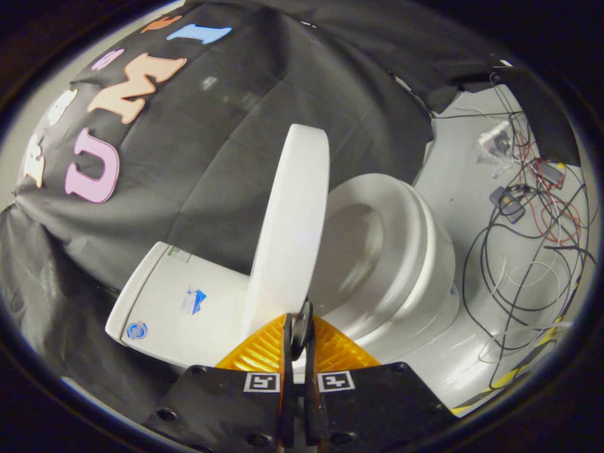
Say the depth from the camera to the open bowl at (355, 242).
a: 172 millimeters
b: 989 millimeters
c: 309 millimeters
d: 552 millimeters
c
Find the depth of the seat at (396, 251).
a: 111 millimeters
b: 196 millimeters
b
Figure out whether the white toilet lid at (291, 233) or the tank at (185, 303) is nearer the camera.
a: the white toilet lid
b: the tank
a
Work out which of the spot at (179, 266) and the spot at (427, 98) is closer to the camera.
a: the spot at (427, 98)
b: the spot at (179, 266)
b
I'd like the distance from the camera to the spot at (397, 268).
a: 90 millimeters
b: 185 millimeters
b
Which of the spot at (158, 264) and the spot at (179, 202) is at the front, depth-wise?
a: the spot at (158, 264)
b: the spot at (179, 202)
a
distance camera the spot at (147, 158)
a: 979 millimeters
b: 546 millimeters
b
